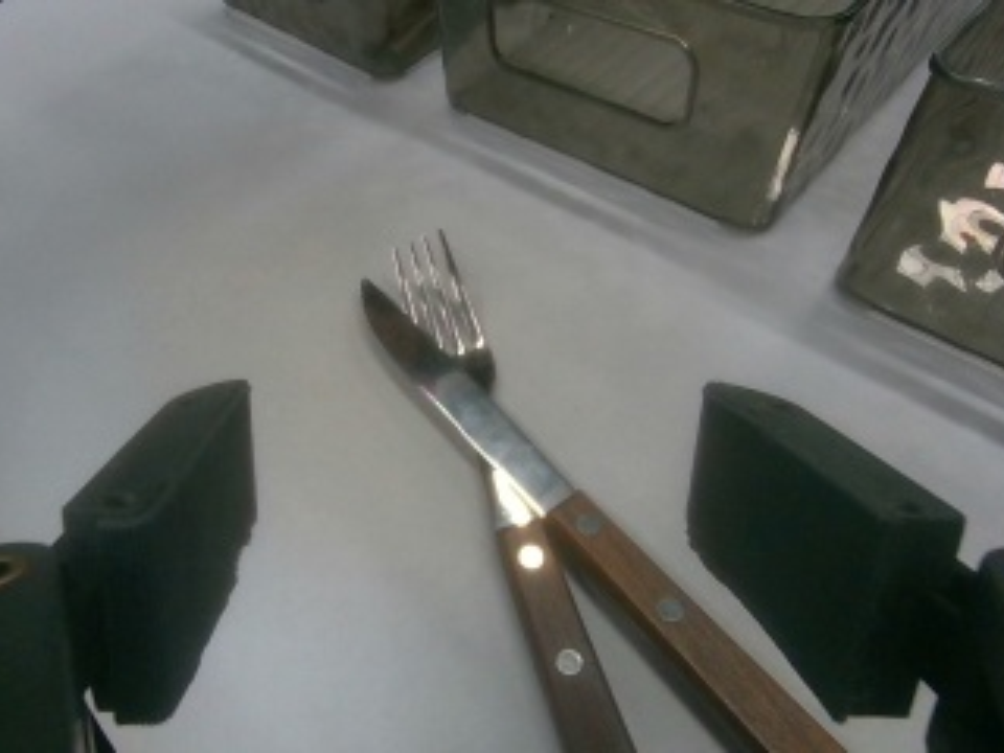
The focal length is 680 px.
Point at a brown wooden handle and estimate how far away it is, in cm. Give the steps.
Position in the image: (754, 698)
Edges: (669, 657), (707, 619)
Apparent size = √((707 − 669)² + (657 − 619)²) = 54 px
True size ≈ 1.2 cm
Depth = focal length × true size ÷ apparent size = 680 × 1.2 ÷ 54 = 15.1 cm
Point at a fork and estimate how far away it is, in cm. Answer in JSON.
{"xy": [437, 302], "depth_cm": 24.1}
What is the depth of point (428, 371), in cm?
21.7
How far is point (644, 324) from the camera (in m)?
0.223
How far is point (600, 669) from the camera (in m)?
0.157
